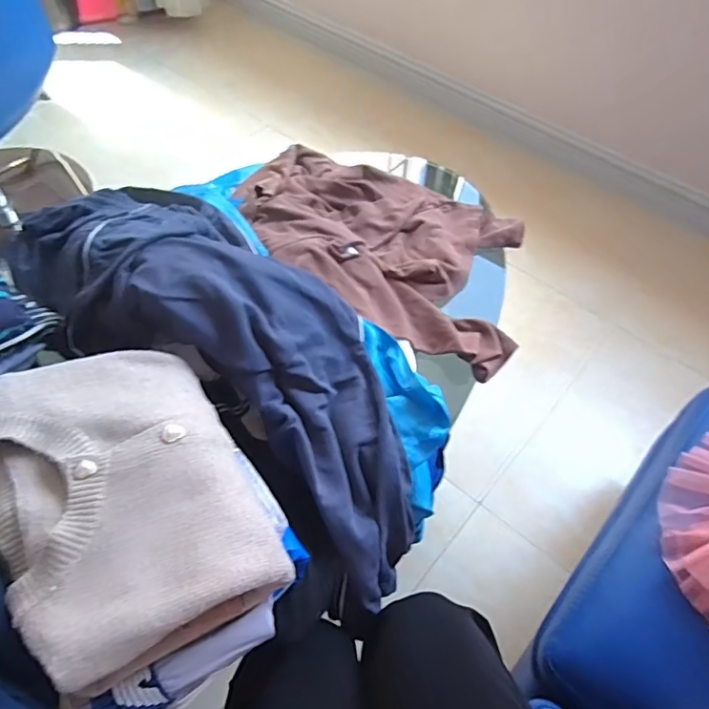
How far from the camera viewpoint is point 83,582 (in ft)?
1.21

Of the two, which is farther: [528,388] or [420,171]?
[528,388]

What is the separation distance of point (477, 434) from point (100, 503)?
819 mm

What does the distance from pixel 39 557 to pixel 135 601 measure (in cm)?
8.3

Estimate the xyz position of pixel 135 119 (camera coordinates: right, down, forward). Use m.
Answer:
(-0.668, -0.711, 1.698)

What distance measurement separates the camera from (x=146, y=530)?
0.39 meters

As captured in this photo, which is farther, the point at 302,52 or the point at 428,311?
the point at 302,52

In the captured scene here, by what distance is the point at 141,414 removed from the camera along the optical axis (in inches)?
18.22

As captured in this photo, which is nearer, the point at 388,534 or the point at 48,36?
the point at 388,534

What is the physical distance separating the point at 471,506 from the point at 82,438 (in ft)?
2.50

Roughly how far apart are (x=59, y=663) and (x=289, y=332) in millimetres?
351

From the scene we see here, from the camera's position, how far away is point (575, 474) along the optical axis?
3.586 ft

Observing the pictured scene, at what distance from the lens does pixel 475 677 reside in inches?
19.50

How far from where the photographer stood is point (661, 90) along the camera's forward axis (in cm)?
186.1

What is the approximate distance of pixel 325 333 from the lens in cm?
60.8

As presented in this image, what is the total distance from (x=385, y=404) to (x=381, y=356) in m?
0.09

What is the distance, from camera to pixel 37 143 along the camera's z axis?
64.70 inches

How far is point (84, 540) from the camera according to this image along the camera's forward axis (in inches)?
15.19

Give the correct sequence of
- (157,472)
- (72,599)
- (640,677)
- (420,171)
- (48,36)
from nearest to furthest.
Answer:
1. (72,599)
2. (157,472)
3. (640,677)
4. (420,171)
5. (48,36)

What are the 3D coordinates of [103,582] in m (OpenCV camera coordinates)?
(-0.175, 0.159, 0.369)

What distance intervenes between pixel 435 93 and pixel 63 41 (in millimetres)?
1340

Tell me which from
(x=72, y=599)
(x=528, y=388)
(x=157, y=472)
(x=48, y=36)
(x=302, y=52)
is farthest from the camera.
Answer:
(x=302, y=52)

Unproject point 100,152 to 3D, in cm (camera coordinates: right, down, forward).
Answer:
(-73.6, -58.3, 161.1)
